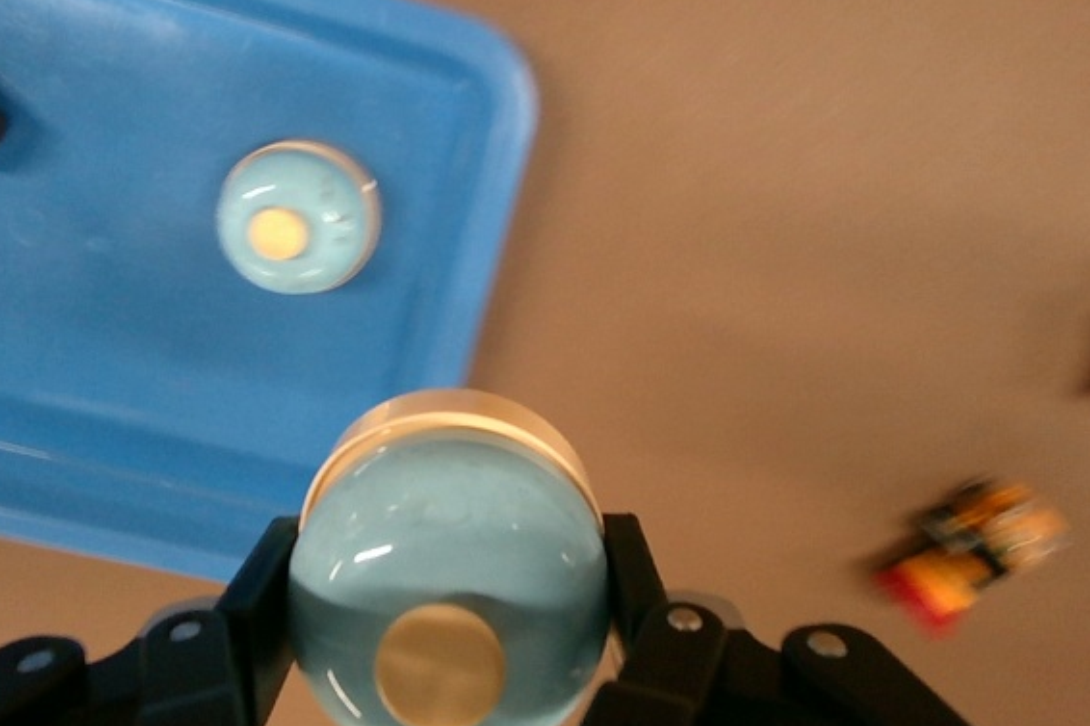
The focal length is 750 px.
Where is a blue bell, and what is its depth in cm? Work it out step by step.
Position in the image: (453, 551)
Opposite edges: (291, 561), (605, 561)
Size in the image = 605 - 291 = 314 px
Physical size ~ 5.5 cm
Depth = focal length * physical size / size in the image = 750 * 5.5 / 314 = 13.1 cm
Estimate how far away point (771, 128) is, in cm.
32.7
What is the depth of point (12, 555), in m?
0.370
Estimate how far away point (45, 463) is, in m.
0.346
